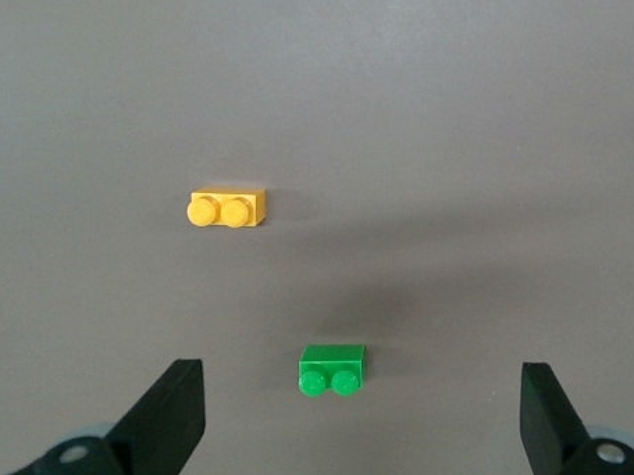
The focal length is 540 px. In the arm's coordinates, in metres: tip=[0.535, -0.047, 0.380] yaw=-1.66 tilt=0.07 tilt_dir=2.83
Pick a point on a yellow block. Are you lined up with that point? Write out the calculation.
Yellow block: at (235, 207)
Going straight down, the gripper lands at: (395, 172)
Error right in the image ≈ -0.150 m
Error up in the image ≈ -0.022 m
Image right, in the arm's axes = (cos(yaw), sin(yaw)) = (cos(-1.66), sin(-1.66)) = (-0.089, -0.996)
Image up, in the arm's axes = (-sin(yaw), cos(yaw)) = (0.996, -0.089)
Move = error right × image right + error up × image up = -0.150 × (-0.089, -0.996) + (-0.022) × (0.996, -0.089) = (-0.009, 0.151) m
New position = tip + move = (0.535, -0.047) + (-0.009, 0.151) = (0.526, 0.104) m
Distance to move = √((-0.009)² + 0.151²) = 0.151 m
Lined up (within 0.02 m)? 0.151 ≥ 0.02, so no
